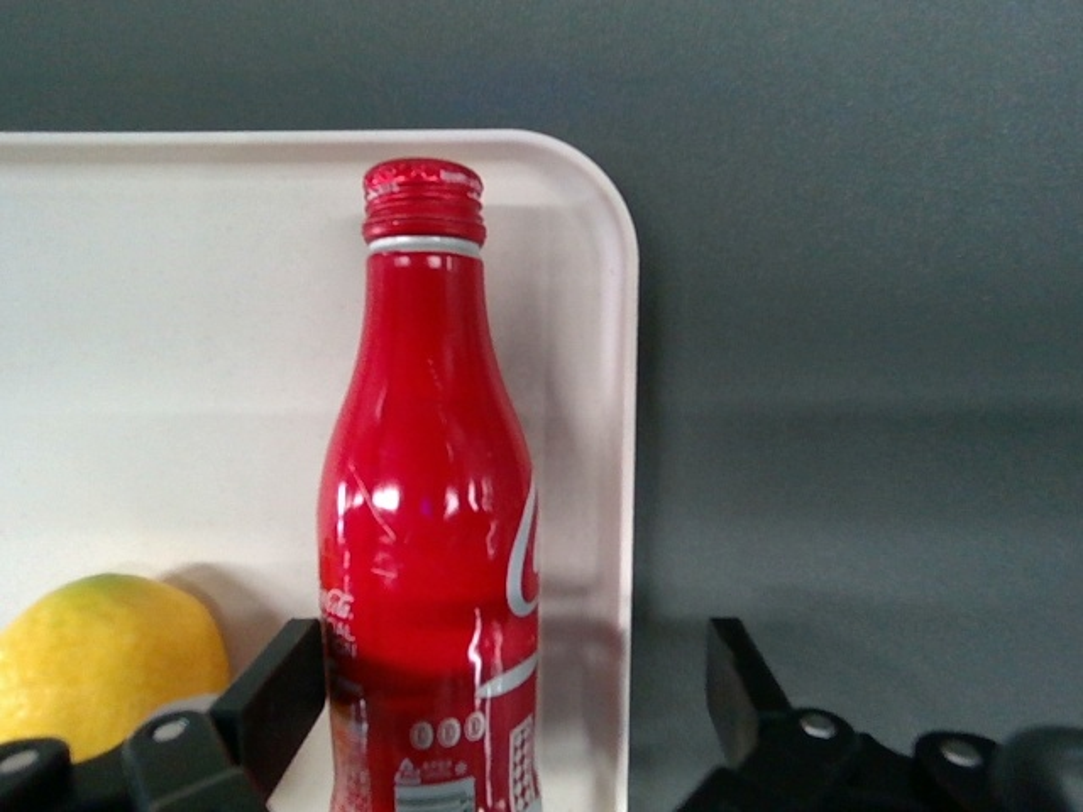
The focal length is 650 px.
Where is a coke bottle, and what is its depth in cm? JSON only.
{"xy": [432, 508], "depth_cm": 12.9}
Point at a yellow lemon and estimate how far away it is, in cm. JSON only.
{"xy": [102, 660], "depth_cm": 14.4}
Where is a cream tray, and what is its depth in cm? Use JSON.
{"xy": [168, 303], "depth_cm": 18.8}
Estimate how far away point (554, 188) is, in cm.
18.3
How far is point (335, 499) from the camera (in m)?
0.135
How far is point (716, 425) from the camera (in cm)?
18.5
